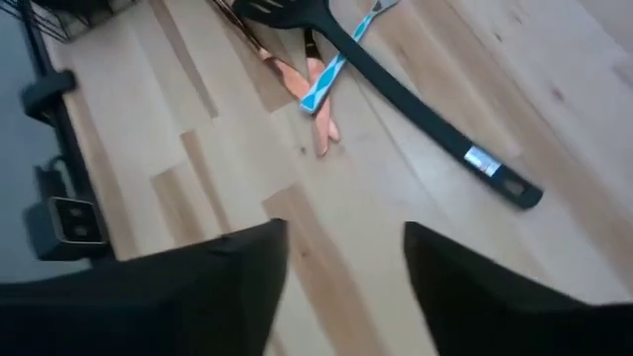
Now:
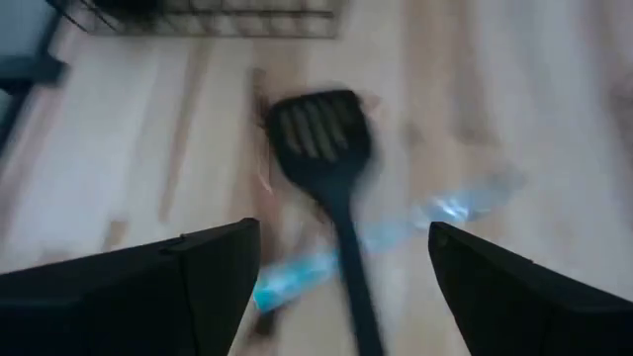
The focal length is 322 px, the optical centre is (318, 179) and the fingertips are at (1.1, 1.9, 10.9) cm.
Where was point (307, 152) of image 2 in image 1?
[274, 6]
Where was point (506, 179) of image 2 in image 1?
out of view
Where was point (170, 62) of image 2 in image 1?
[147, 29]
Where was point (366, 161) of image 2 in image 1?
out of view
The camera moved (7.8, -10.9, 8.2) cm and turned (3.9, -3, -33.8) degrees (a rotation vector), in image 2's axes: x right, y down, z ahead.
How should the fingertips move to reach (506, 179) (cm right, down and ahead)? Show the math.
Match in image 1: out of view, so can't triangulate
Estimated depth ≈ 25.9 cm
Right of the camera ≈ 15.3 cm
Down from the camera ≈ 0.0 cm
From the fingertips = (right, down, depth) - fingertips = (15.3, 0.0, 25.9) - (1.1, 1.9, 10.9) = (14.2, -1.9, 15.0) cm
Between the fingers? no
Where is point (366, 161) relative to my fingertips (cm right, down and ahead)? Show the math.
Match in image 1: out of view, so can't triangulate
Estimated depth ≈ 25.3 cm
Right of the camera = (x - centre x) · depth / focal length = (366 - 318) · 25.3 / 322 = 3.8 cm
Down from the camera = (y - centre y) · depth / focal length = (161 - 179) · 25.3 / 322 = -1.4 cm
From the fingertips = (right, down, depth) - fingertips = (3.8, -1.4, 25.3) - (1.1, 1.9, 10.9) = (2.7, -3.3, 14.4) cm
Between the fingers? no
